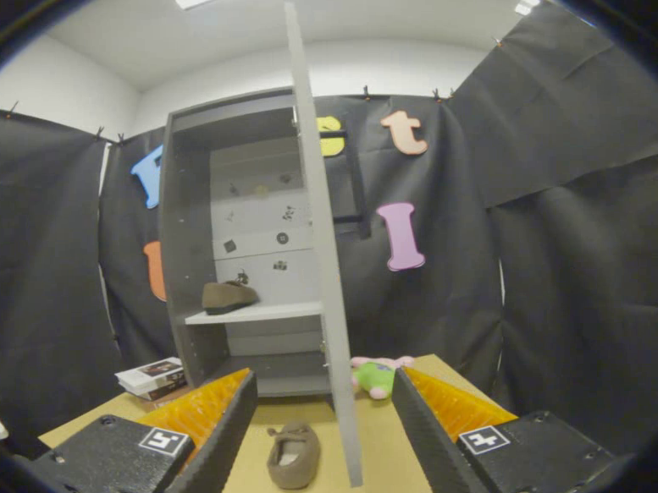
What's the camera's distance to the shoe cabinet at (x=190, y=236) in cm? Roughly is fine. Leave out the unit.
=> 68
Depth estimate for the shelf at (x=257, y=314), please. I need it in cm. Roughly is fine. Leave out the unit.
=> 57
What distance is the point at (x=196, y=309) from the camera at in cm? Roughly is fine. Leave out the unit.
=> 63
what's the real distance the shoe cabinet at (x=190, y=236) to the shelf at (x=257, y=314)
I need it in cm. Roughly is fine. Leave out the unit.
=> 33
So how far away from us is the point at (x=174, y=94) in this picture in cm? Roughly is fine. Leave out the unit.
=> 158
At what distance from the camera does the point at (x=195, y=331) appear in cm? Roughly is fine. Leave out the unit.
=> 61
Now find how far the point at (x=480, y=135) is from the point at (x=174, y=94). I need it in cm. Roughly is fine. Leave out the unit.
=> 217
